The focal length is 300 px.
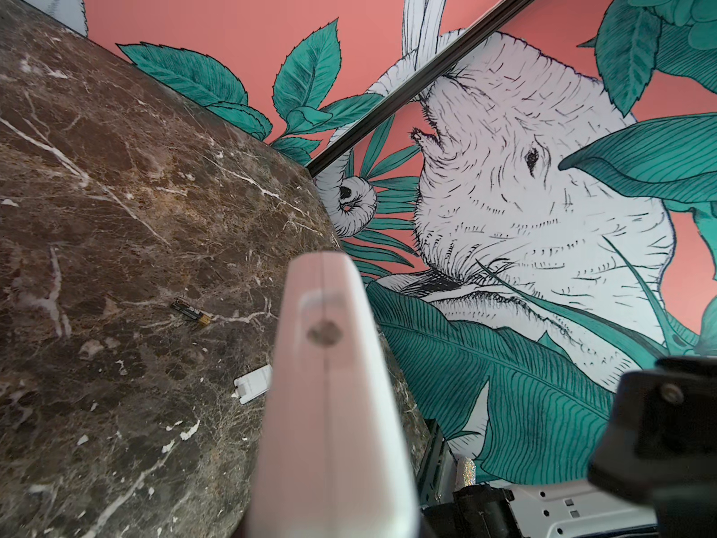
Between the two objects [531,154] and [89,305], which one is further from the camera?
[531,154]

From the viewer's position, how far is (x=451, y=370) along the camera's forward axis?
0.779 meters

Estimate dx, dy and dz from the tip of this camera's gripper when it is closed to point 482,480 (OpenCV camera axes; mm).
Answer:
(40, 0, -17)

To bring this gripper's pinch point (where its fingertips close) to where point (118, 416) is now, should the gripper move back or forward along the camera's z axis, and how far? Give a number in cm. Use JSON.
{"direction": "forward", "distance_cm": 11.6}

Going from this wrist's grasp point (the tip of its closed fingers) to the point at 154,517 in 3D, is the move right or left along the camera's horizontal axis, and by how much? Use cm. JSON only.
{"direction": "left", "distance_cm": 3.0}

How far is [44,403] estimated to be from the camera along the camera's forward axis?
0.178 m

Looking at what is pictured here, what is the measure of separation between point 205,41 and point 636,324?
933mm

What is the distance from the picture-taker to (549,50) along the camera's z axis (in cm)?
70.7

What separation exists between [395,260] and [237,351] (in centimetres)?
56.0

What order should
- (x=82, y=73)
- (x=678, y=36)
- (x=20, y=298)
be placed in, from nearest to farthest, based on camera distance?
(x=20, y=298), (x=82, y=73), (x=678, y=36)

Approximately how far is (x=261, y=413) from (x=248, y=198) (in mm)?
326

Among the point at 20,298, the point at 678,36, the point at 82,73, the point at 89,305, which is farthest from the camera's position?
the point at 678,36

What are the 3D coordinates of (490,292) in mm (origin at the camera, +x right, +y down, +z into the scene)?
(305, 49, 748)

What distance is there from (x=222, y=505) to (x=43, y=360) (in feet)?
0.574

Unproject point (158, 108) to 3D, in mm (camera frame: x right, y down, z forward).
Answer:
(-290, -217, 402)

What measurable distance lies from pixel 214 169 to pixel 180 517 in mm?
469

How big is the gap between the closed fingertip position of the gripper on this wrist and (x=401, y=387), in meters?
0.647

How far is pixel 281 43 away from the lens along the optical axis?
0.535 metres

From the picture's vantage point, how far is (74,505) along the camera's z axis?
0.565 feet

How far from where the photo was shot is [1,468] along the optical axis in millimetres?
152

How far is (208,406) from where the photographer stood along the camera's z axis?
0.909 ft

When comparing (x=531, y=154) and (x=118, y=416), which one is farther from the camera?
(x=531, y=154)

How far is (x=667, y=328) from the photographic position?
639 millimetres

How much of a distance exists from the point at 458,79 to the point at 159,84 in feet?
2.237

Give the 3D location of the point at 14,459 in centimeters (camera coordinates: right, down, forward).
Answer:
(-20.0, 10.4, 15.8)

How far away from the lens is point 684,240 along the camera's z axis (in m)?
0.627

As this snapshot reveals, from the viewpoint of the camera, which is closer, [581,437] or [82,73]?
[82,73]
